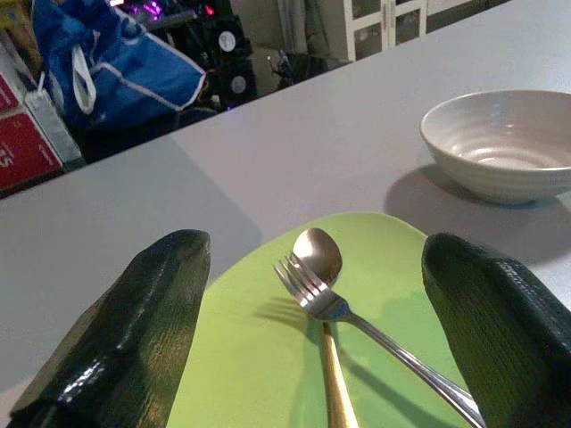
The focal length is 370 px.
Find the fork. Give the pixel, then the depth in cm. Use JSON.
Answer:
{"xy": [359, 323], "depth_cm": 21.9}

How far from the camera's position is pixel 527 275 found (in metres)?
0.071

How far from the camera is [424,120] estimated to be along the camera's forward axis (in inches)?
13.20

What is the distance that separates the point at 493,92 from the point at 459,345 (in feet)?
1.165

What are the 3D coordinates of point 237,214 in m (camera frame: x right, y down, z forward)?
(-0.056, 0.000, 0.386)

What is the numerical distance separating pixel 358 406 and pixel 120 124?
0.684m

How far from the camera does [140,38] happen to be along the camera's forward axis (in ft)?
2.346

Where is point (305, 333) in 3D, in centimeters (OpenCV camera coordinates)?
(1.0, 8.0, 24.2)

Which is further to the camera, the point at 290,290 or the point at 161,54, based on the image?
the point at 161,54

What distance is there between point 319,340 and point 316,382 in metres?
0.028

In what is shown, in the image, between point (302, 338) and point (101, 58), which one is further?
point (101, 58)

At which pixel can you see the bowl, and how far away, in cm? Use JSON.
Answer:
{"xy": [500, 144], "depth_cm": 35.9}

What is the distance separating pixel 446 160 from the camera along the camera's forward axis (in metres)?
0.293

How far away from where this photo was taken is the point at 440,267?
0.090 metres

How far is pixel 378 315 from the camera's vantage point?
0.800 ft

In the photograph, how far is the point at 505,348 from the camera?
6.6 centimetres

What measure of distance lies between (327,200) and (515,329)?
1.021ft

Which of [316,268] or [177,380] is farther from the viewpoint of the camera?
[316,268]

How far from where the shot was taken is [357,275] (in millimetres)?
273

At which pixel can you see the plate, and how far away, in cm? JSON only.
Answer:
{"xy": [260, 358], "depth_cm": 23.2}
